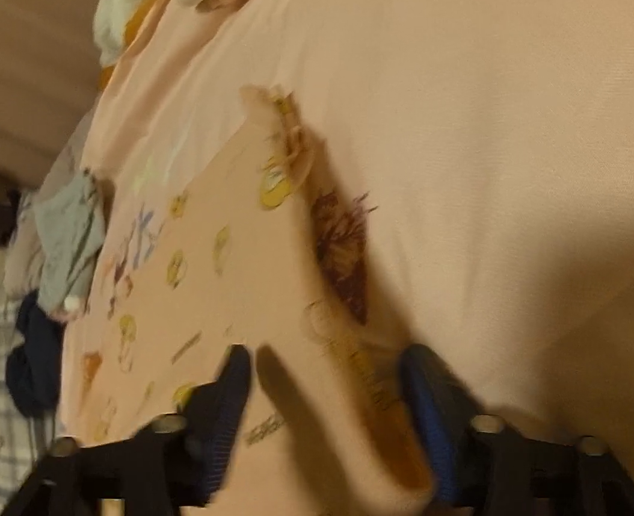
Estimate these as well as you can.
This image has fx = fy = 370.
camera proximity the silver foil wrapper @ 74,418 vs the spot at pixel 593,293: can't see any silver foil wrapper
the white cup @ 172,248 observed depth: not in this picture
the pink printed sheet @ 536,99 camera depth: 9 centimeters
